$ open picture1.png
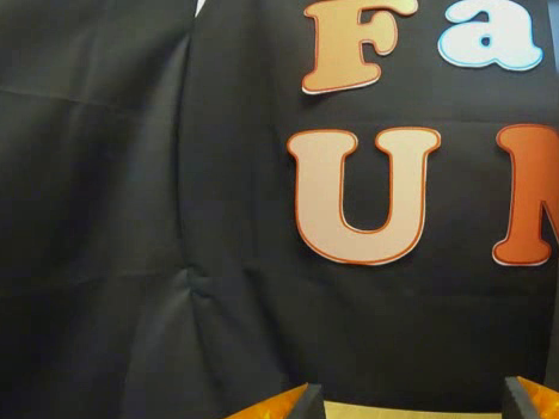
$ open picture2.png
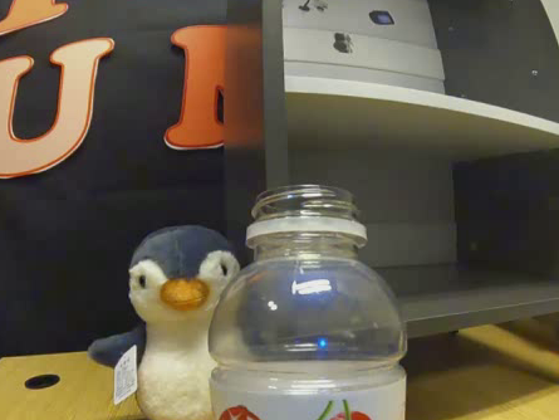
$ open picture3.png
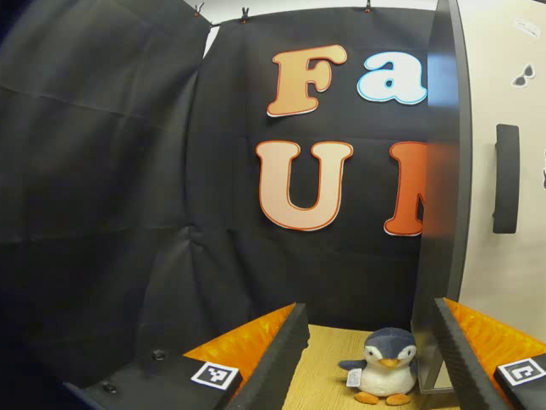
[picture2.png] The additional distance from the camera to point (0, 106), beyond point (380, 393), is 52 cm.
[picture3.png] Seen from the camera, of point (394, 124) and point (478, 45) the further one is point (394, 124).
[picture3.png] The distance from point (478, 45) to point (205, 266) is 107 cm.
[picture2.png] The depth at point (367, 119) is 36 cm.
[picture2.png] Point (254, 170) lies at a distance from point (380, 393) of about 25 cm.
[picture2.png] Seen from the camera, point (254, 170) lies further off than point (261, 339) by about 21 cm.
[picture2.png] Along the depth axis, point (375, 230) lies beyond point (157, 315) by 25 cm.
